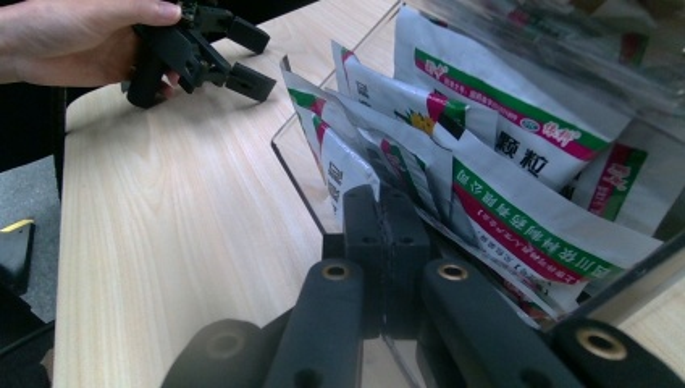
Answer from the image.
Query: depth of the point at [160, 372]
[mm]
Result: 182 mm
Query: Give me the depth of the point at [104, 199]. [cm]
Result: 27.7 cm
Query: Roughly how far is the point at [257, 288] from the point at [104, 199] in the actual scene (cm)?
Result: 16.6 cm
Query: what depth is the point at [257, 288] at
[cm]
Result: 20.3 cm
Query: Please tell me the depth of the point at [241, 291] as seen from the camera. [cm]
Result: 20.3 cm
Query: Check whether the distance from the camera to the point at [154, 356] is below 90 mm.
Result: Nope
